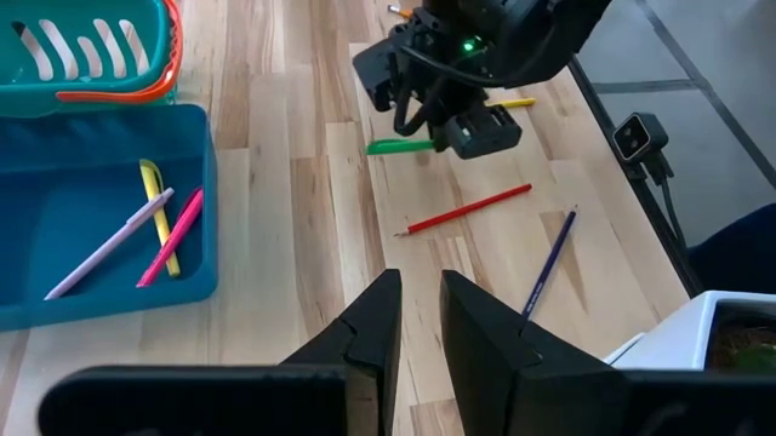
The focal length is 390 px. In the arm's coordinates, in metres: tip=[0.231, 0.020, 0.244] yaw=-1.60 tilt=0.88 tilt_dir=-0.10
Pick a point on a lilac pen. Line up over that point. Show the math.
Lilac pen: at (127, 229)
Spot straight below the gripper: (376, 398)
Gap right in the image ≈ -0.236 m
Gap up in the image ≈ 0.138 m
Image right, in the arm's axes = (cos(yaw), sin(yaw)) = (cos(-1.60), sin(-1.60)) = (-0.029, -1.000)
Image up, in the arm's axes = (-sin(yaw), cos(yaw)) = (1.000, -0.029)
Move = gap right * image right + gap up * image up = -0.236 * (-0.029, -1.000) + 0.138 * (1.000, -0.029) = (0.145, 0.232) m
Goal = tip + move = (0.231, 0.020) + (0.145, 0.232) = (0.376, 0.252) m
Distance to move = sqrt(0.145^2 + 0.232^2) = 0.274 m
Lined up to begin with (within 0.02 m)? 0.274 >= 0.02, so no
